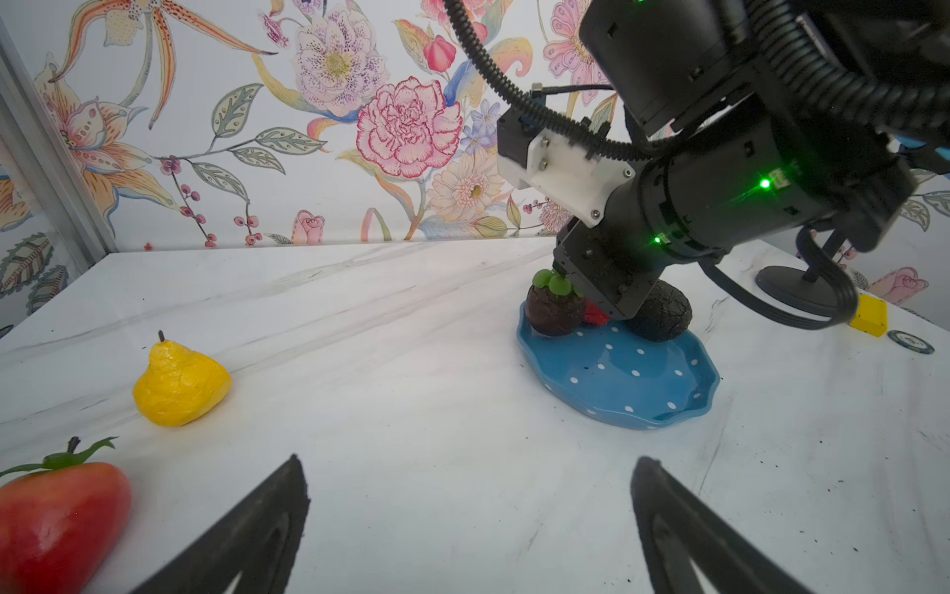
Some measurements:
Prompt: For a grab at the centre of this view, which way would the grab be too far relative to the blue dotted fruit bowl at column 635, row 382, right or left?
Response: left

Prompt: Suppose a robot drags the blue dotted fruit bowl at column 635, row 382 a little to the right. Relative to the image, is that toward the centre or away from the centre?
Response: away from the centre

